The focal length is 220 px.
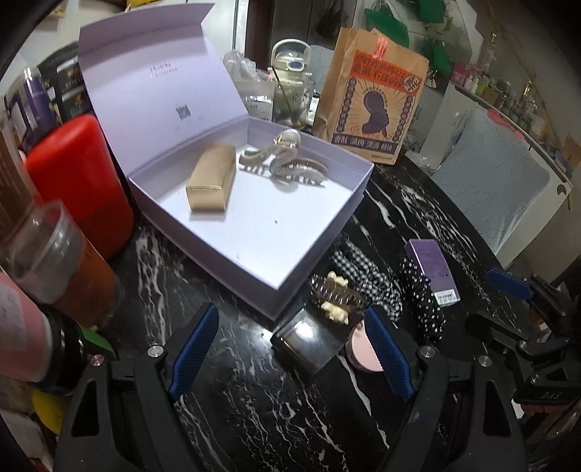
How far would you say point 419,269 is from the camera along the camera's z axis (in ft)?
0.715

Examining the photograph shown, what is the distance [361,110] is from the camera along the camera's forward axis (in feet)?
0.976

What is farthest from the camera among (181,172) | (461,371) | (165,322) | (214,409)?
(181,172)

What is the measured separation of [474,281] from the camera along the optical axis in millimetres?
240

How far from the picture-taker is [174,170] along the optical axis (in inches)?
10.22

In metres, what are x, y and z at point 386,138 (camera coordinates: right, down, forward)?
(0.174, -0.192, 0.339)

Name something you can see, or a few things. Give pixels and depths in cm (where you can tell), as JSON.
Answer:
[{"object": "dotted scrunchie", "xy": [421, 294], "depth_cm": 19.6}, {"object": "red canister", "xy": [76, 182]}, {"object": "purple carton", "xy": [432, 271], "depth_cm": 22.3}, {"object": "dark square compact", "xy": [309, 340], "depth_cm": 15.0}, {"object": "pink round compact", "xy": [361, 358], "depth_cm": 15.6}, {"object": "small hair clip", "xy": [336, 296], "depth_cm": 17.2}]

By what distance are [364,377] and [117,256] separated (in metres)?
0.291

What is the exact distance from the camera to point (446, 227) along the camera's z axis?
0.302 m

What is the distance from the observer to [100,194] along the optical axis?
0.157 metres

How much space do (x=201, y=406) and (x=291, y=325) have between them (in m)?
0.104

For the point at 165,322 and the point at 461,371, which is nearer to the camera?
the point at 461,371

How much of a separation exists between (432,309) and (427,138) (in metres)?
1.859

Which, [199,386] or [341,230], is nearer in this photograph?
[199,386]

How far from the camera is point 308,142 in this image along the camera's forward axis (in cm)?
30.1

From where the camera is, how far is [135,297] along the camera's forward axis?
0.182 metres

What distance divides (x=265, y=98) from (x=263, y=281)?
1.173ft

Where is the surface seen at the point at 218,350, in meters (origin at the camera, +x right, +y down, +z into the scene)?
(-0.060, 0.089, 0.168)
